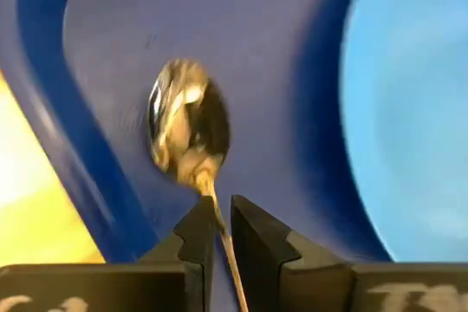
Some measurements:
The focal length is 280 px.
**Question:** In the approach direction, what's the distance between the fingertips and the spoon located at <186, 121>? Reply in plain English.
**Answer:** Roughly 1 inch.

**Question:** Need to know: does aligning with the spoon located at <186, 121> require a leftward move of the jaws? Answer yes or no.
**Answer:** yes

